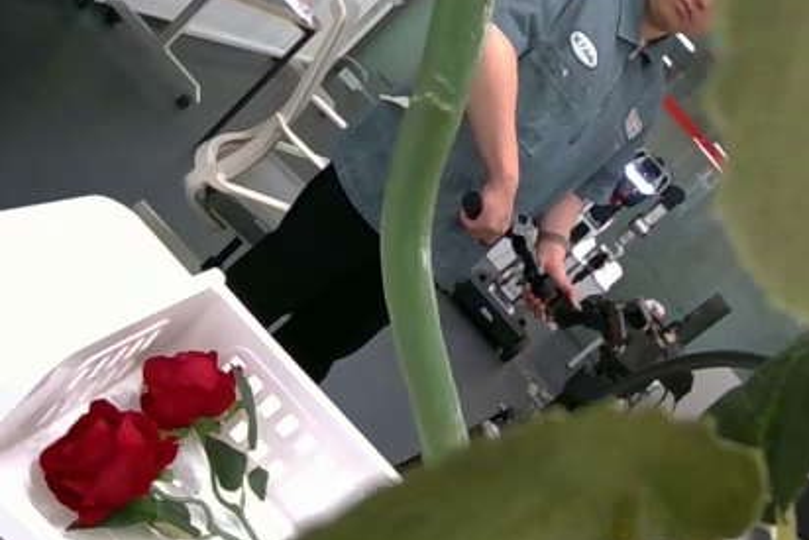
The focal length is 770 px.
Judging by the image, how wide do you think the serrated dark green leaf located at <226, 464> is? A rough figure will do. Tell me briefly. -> 29 millimetres, roughly.
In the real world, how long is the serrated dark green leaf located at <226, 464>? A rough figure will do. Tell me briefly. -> My estimate is 45 millimetres.
